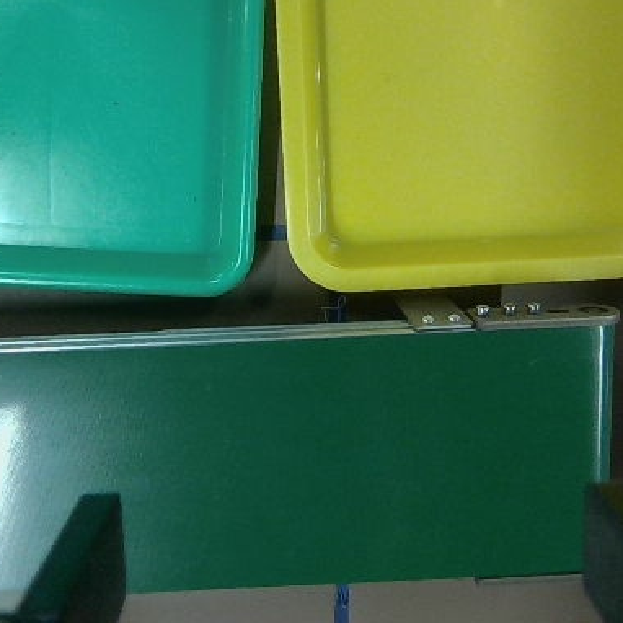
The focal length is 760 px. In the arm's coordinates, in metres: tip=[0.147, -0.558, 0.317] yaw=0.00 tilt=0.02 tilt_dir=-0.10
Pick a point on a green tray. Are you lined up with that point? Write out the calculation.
Green tray: at (39, 10)
Going straight down, the gripper lands at: (306, 274)
Gap right in the picture ≈ -0.152 m
Gap up in the picture ≈ 0.159 m
Picture right, in the arm's axes = (cos(yaw), sin(yaw)) = (cos(0.00), sin(0.00)) = (1.000, 0.000)
Picture up, in the arm's axes = (-sin(yaw), cos(yaw)) = (0.000, 1.000)
Move = gap right × picture right + gap up × picture up = -0.152 × (1.000, 0.000) + 0.159 × (0.000, 1.000) = (-0.152, 0.159) m
Target = tip + move = (0.147, -0.558) + (-0.152, 0.159) = (-0.005, -0.399) m
Distance to move = √((-0.152)² + 0.159²) = 0.220 m
Lined up (within 0.02 m)? 0.220 ≥ 0.02, so no
